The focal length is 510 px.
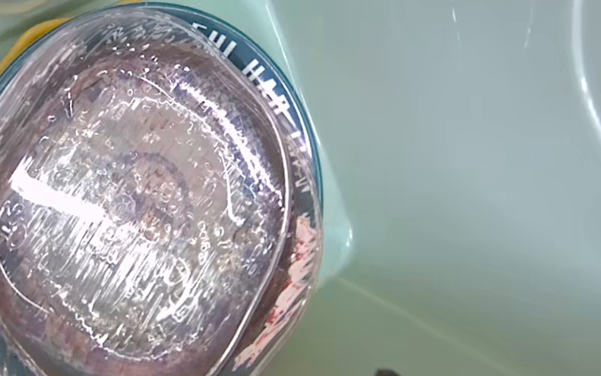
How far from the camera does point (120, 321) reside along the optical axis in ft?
0.759

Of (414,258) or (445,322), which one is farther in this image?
(414,258)

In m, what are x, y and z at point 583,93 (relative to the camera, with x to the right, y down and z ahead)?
(0.096, -0.035, 0.225)

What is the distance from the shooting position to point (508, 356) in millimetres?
278

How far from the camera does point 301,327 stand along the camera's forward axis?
0.321 m

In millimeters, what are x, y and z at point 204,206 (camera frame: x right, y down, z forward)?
(-47, 9, 252)

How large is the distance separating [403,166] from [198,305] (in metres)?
0.127

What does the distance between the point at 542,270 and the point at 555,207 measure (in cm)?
3.1

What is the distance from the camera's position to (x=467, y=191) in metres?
0.282

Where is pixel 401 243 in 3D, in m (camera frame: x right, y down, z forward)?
(0.051, 0.027, 0.328)

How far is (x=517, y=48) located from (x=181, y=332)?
0.181 meters

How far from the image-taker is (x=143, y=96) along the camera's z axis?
0.220 meters

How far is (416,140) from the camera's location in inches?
11.24

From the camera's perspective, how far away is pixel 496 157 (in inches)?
10.31

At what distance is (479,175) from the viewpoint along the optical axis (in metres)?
0.273

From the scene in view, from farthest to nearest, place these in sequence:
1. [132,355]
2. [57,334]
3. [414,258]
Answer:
[414,258], [132,355], [57,334]

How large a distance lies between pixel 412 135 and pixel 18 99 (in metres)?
0.193

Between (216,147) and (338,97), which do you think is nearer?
(216,147)

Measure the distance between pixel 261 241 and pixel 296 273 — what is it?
0.082ft

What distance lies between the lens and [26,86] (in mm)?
182

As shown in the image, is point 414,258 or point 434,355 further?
point 414,258

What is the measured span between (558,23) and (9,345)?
23.8cm

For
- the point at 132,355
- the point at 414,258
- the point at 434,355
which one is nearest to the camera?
the point at 132,355
